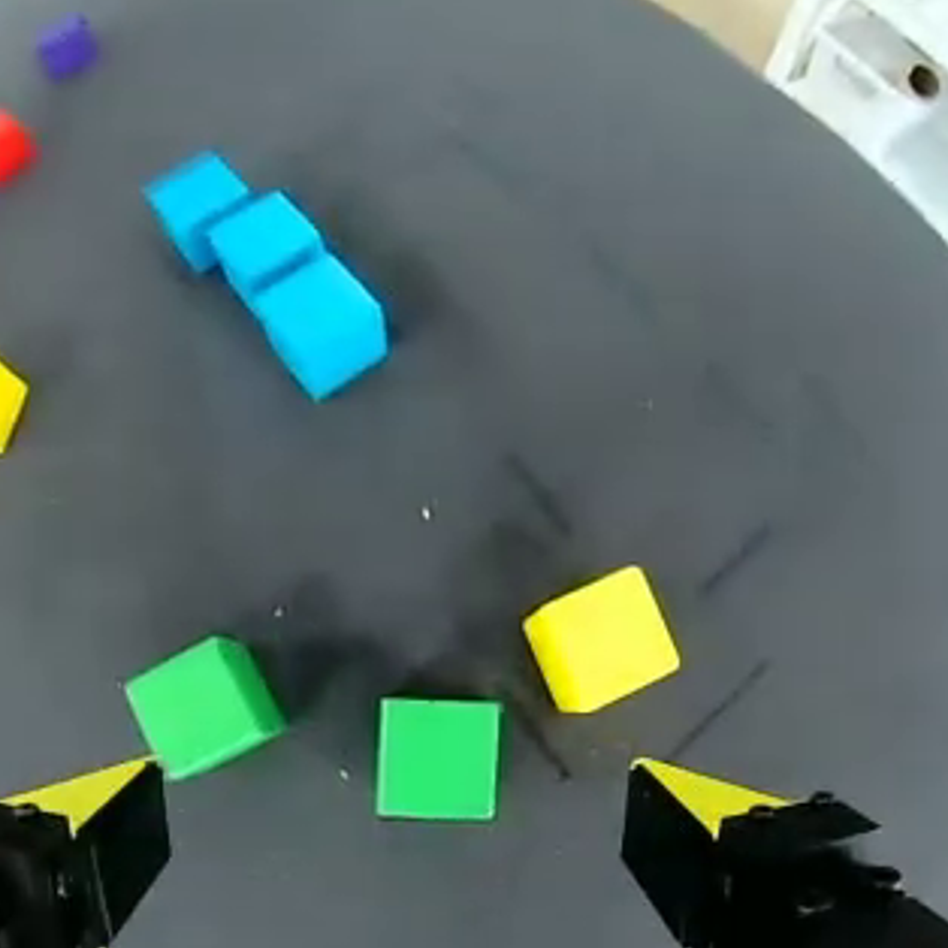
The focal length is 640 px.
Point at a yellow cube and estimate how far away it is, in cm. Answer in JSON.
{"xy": [602, 644], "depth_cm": 15.7}
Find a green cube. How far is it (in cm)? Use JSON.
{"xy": [206, 711], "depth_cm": 15.5}
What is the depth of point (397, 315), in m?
0.21
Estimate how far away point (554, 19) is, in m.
0.27
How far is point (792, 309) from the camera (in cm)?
21.6
